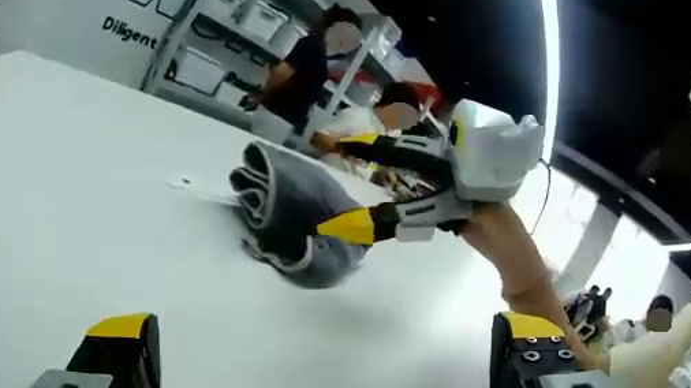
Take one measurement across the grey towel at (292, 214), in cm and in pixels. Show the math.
Real size ≈ 18.4 cm
Opposite edges: (231, 175), (361, 259)
Apparent size = √((361 − 231)² + (259 − 175)²) = 155 px
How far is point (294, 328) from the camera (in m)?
0.203
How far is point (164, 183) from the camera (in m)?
0.307
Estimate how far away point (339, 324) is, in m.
0.237
